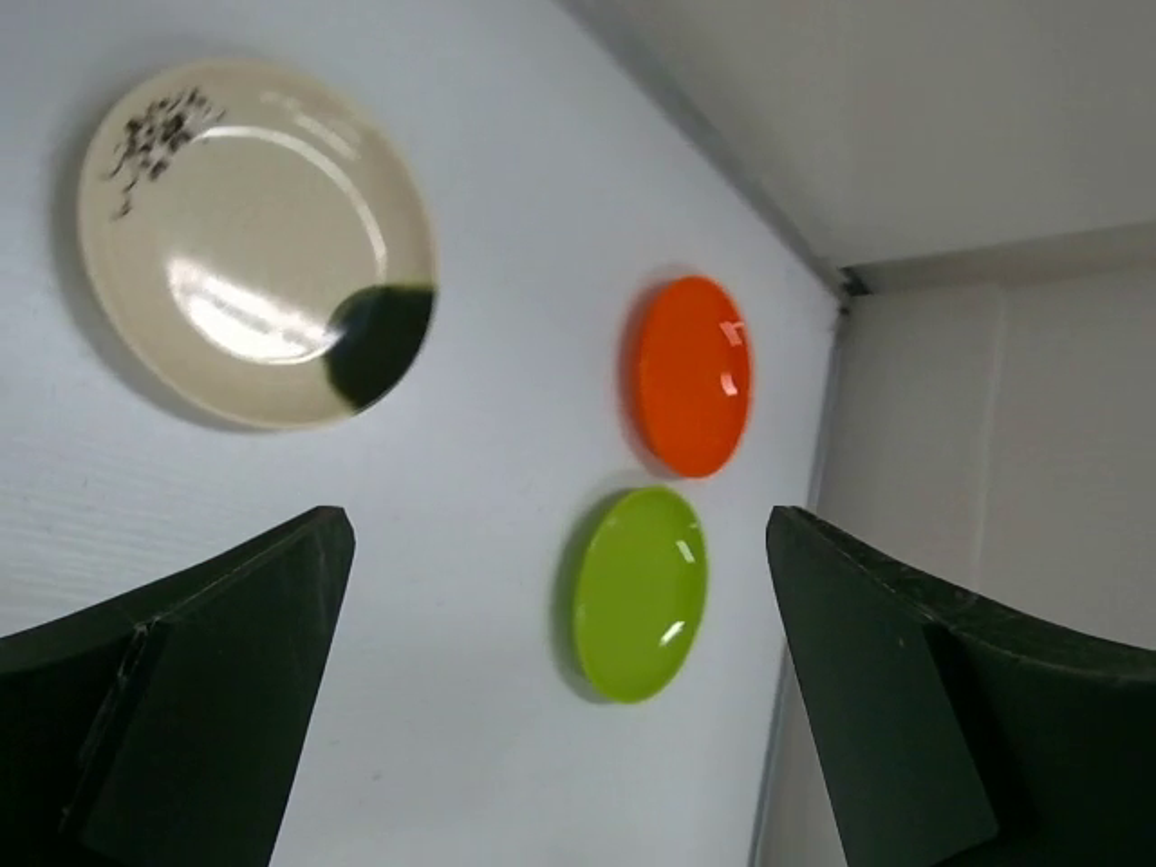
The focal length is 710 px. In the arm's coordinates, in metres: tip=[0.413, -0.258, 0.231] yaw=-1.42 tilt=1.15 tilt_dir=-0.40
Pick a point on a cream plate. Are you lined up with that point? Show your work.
Cream plate: at (259, 242)
Going straight down, the gripper lands at: (181, 486)
Offset right in the picture ≈ 0.030 m
Offset up in the picture ≈ 0.106 m
Picture right, in the arm's axes = (cos(yaw), sin(yaw)) = (cos(-1.42), sin(-1.42)) = (0.150, -0.989)
Picture up, in the arm's axes = (-sin(yaw), cos(yaw)) = (0.989, 0.150)
Move = offset right × picture right + offset up × picture up = 0.030 × (0.150, -0.989) + 0.106 × (0.989, 0.150) = (0.109, -0.014) m
Target = tip + move = (0.413, -0.258) + (0.109, -0.014) = (0.522, -0.272) m
Length of the move = √(0.109² + (-0.014)²) = 0.110 m
Lined up (within 0.02 m)? 0.110 ≥ 0.02, so no
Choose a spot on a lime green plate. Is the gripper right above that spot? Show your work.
Lime green plate: at (640, 591)
Going straight down, the gripper lands at: (181, 486)
Offset right in the picture ≈ 0.305 m
Offset up in the picture ≈ -0.092 m
Picture right, in the arm's axes = (cos(yaw), sin(yaw)) = (cos(-1.42), sin(-1.42)) = (0.150, -0.989)
Picture up, in the arm's axes = (-sin(yaw), cos(yaw)) = (0.989, 0.150)
Move = offset right × picture right + offset up × picture up = 0.305 × (0.150, -0.989) + (-0.092) × (0.989, 0.150) = (-0.045, -0.315) m
Target = tip + move = (0.413, -0.258) + (-0.045, -0.315) = (0.368, -0.573) m
Length of the move = √((-0.045)² + (-0.315)²) = 0.318 m
Lined up (within 0.02 m)? 0.318 ≥ 0.02, so no
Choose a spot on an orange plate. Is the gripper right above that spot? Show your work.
Orange plate: at (692, 353)
Going straight down, the gripper lands at: (181, 486)
Offset right in the picture ≈ 0.365 m
Offset up in the picture ≈ 0.085 m
Picture right, in the arm's axes = (cos(yaw), sin(yaw)) = (cos(-1.42), sin(-1.42)) = (0.150, -0.989)
Picture up, in the arm's axes = (-sin(yaw), cos(yaw)) = (0.989, 0.150)
Move = offset right × picture right + offset up × picture up = 0.365 × (0.150, -0.989) + 0.085 × (0.989, 0.150) = (0.139, -0.348) m
Target = tip + move = (0.413, -0.258) + (0.139, -0.348) = (0.552, -0.606) m
Length of the move = √(0.139² + (-0.348)²) = 0.375 m
Lined up (within 0.02 m)? 0.375 ≥ 0.02, so no
